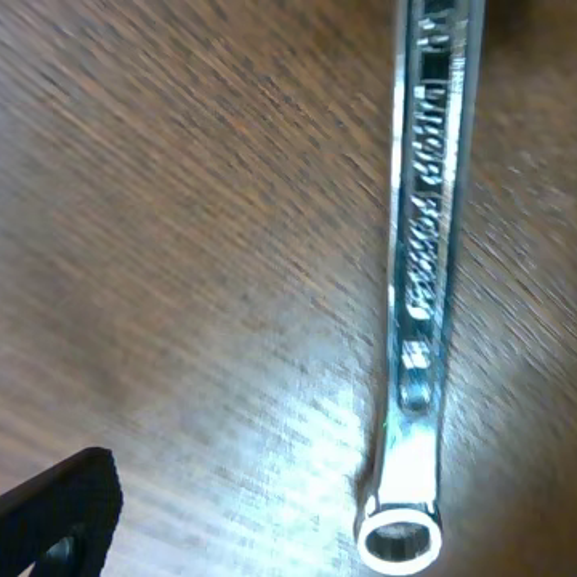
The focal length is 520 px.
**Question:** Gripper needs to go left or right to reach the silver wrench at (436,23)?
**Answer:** right

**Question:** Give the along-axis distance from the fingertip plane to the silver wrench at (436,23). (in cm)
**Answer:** 0.6

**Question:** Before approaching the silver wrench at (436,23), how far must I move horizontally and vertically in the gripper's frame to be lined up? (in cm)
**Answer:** right: 1.1; up: 7.4

